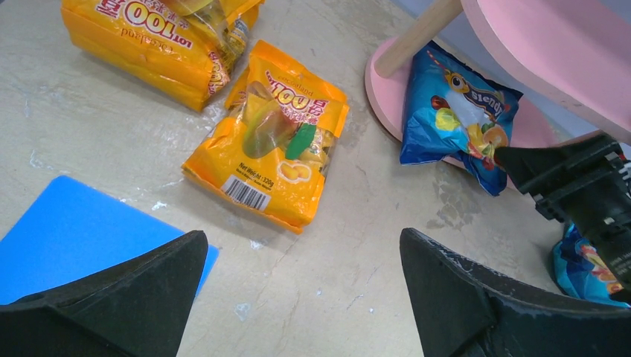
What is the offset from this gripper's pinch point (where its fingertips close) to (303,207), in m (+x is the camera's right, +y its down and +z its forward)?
(-0.008, 0.000, 0.157)

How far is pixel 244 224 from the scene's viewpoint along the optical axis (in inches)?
13.44

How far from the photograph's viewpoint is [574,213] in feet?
1.16

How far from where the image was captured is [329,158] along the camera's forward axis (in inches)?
13.59

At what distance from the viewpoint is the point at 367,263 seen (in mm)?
388

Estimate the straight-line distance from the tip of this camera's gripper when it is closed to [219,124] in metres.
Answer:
0.18

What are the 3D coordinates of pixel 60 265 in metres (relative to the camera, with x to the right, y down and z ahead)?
(-0.220, 0.071, 0.268)

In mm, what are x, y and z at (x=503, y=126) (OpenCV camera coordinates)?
(252, -75, 437)

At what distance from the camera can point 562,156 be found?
0.36 metres

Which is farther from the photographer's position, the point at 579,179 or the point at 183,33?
the point at 579,179

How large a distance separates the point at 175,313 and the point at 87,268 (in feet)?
0.73

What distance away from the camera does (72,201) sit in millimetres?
283

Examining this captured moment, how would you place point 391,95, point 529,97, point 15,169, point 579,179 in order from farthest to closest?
1. point 529,97
2. point 391,95
3. point 579,179
4. point 15,169

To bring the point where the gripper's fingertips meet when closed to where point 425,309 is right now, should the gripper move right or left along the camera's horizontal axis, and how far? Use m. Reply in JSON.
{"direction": "right", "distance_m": 0.045}

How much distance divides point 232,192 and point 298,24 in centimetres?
27.7

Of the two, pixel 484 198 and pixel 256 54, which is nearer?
pixel 256 54

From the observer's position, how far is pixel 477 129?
1.369 ft

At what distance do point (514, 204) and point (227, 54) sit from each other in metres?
0.49

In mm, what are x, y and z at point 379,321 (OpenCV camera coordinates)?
(70, 165, 376)

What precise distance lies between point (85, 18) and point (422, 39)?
335 mm

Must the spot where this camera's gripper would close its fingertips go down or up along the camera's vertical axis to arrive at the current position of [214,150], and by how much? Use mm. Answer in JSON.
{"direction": "up", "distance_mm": 52}

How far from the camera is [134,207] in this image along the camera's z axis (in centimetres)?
30.3

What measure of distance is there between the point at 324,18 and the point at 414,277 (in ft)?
1.43

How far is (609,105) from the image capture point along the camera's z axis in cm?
33.7

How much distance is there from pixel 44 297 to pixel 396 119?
0.41m

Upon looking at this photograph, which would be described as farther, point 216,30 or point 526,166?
point 526,166

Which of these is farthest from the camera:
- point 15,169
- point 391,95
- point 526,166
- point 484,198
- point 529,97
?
point 529,97
